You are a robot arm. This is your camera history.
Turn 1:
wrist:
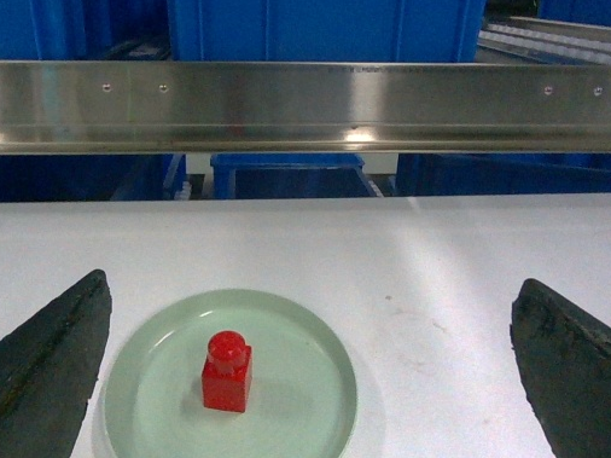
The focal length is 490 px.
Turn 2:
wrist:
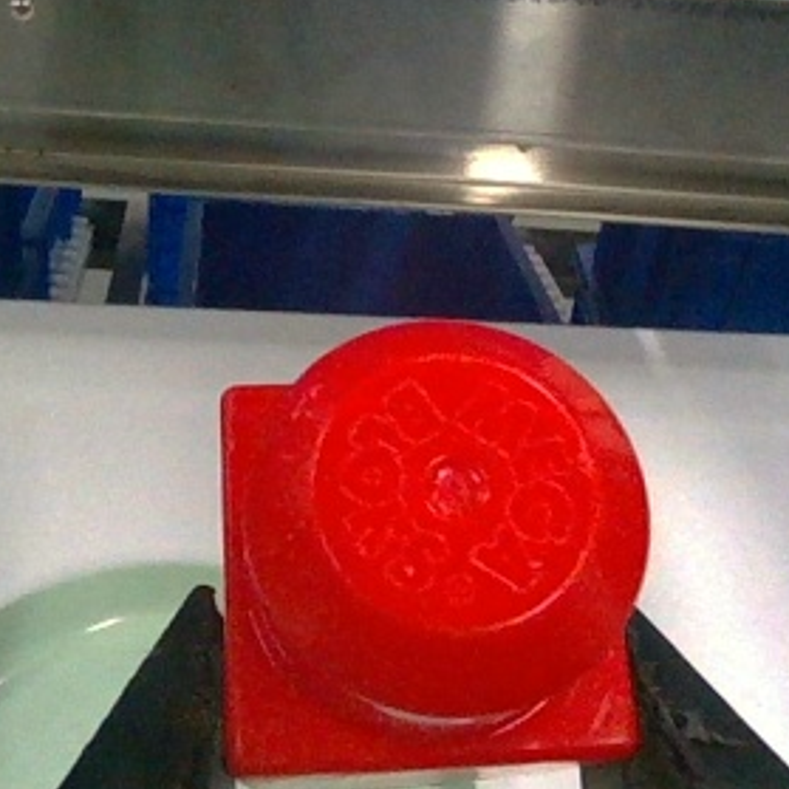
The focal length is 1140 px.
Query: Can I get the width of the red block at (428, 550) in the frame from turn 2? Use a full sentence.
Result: The estimated width of the red block at (428, 550) in the frame from turn 2 is 0.031 meters.
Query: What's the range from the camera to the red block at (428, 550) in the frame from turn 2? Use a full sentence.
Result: The distance between the lens and the red block at (428, 550) in the frame from turn 2 is 0.074 meters.
